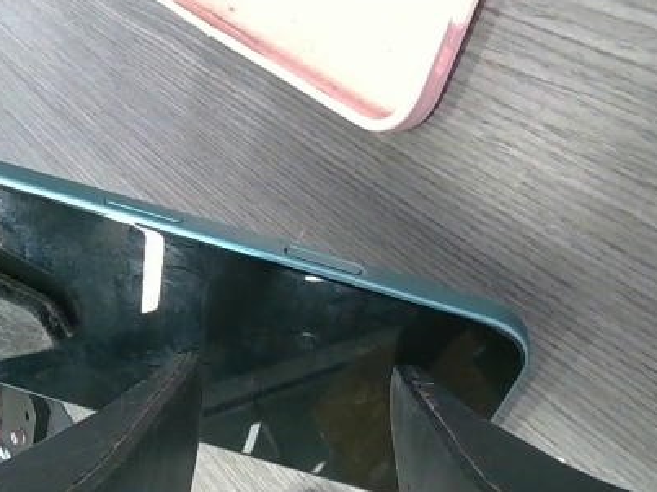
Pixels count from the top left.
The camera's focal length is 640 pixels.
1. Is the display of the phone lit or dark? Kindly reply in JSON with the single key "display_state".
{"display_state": "dark"}
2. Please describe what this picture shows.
A phone with a teal frame and a dark, reflective screen lies on a grey wood-grain surface between two dark gripper fingers, with part of a pink case-like object visible above it.
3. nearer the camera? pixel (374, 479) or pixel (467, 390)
pixel (467, 390)
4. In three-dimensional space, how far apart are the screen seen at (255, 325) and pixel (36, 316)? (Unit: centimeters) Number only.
5.4
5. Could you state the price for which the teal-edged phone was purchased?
The purchase price of the phone cannot be determined from the photo.
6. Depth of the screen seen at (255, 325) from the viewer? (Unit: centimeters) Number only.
14.6
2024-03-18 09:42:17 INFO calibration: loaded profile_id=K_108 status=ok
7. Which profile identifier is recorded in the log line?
The identifier is K_108.
